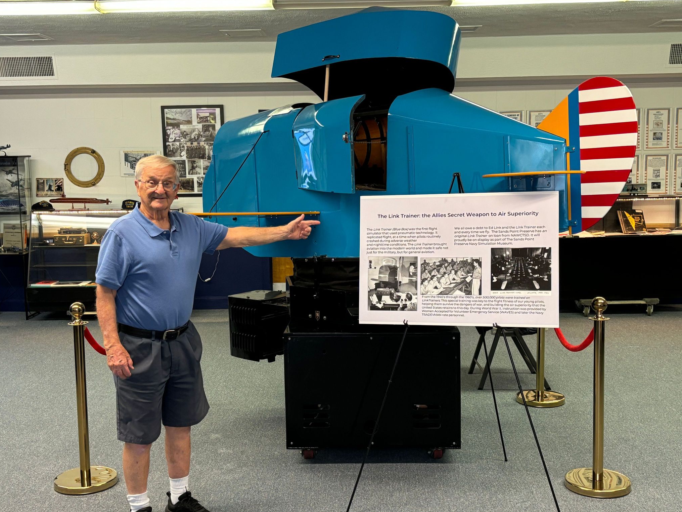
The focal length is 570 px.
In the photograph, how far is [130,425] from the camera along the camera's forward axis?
2.30 meters

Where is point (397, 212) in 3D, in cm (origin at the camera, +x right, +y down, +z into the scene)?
(25, -20, 260)

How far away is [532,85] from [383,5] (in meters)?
2.52

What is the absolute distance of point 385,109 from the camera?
306cm

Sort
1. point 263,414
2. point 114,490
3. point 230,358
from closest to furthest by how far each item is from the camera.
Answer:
point 114,490 → point 263,414 → point 230,358

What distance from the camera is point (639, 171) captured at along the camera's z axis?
733cm

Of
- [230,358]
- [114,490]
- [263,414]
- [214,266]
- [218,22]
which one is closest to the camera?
[114,490]

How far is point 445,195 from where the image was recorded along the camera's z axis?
2547mm

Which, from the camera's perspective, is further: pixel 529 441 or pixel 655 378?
pixel 655 378

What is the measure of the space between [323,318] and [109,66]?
5.60m

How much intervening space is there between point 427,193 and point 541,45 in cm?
498

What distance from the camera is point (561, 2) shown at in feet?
19.0

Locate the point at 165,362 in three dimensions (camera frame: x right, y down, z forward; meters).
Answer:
(-0.72, 0.43, 2.34)

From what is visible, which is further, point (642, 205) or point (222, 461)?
point (642, 205)

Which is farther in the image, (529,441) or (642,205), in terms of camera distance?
(642,205)

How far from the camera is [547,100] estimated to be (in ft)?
24.1

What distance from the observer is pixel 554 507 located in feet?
8.38

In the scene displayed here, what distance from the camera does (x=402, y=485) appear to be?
2804 millimetres

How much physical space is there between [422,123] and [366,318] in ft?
3.43

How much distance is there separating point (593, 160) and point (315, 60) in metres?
1.59

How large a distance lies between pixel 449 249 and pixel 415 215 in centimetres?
21

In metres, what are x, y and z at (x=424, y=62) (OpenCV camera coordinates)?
(0.48, -1.11, 3.30)

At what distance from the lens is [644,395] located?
3.98 metres
